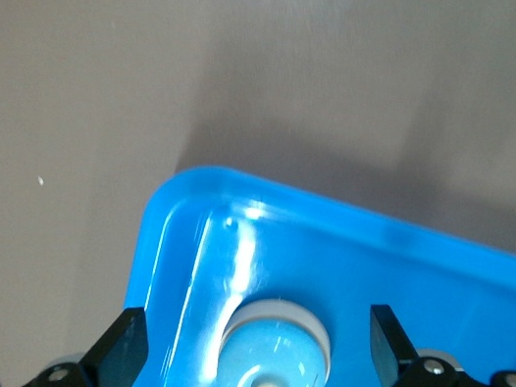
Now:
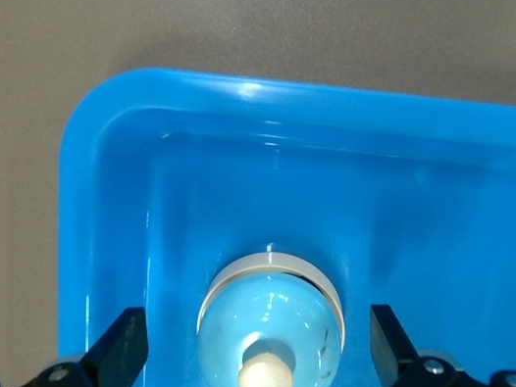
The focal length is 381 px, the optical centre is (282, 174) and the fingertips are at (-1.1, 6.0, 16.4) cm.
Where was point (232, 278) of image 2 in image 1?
[251, 319]
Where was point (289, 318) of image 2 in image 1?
[289, 360]
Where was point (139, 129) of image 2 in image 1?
[201, 204]
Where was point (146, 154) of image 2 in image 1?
[201, 221]
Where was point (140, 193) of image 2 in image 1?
[191, 245]
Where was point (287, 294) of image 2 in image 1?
[289, 340]
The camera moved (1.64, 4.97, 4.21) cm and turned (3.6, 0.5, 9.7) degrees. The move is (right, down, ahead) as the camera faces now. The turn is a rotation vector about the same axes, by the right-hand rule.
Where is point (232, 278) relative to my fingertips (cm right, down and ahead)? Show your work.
Same point in image 1: (251, 319)
Lens distortion: small
Corrected for the turn = (251, 319) rotated by (-3.6, -0.5, -9.7) degrees = (274, 351)
Shift in y = 351 - 278 = 73 px
Pixels from centre = 351 - 174 = 177 px
Depth = (focal length * move down - pixels from centre * move ahead) / shift = (381 * 4.97 - 177 * 4.21) / 73 = (1893.57 - 745.17) / 73 = 1148.4 / 73 = 15.7 cm
Right of the camera = (x - centre x) * depth / focal length = (232 - 282) * 15.7 / 381 = -2.1 cm
Down from the camera = (y - centre y) * depth / focal length = (278 - 174) * 15.7 / 381 = 4.3 cm
Offset = (right, down, depth) - fingertips = (-2.1, 4.3, 15.7) - (-1.1, 6.0, 16.4) = (-1.0, -1.7, -0.7) cm
Would the fingertips close on that exact spot? maybe
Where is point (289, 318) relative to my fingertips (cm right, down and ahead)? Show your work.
Same point in image 1: (289, 360)
Lens distortion: small
Corrected for the turn = (289, 360) rotated by (-3.6, -0.5, -9.7) degrees = (320, 387)
Shift in y = 387 - 318 = 69 px
Pixels from centre = 387 - 174 = 213 px
Depth = (focal length * move down - pixels from centre * move ahead) / shift = (381 * 4.97 - 213 * 4.21) / 69 = (1893.57 - 896.73) / 69 = 996.84 / 69 = 14.4 cm
Right of the camera = (x - centre x) * depth / focal length = (289 - 282) * 14.4 / 381 = 0.3 cm
Down from the camera = (y - centre y) * depth / focal length = (318 - 174) * 14.4 / 381 = 5.4 cm
Offset = (right, down, depth) - fingertips = (0.3, 5.4, 14.4) - (-1.1, 6.0, 16.4) = (1.4, -0.6, -2.0) cm
Would the fingertips close on that exact spot? yes
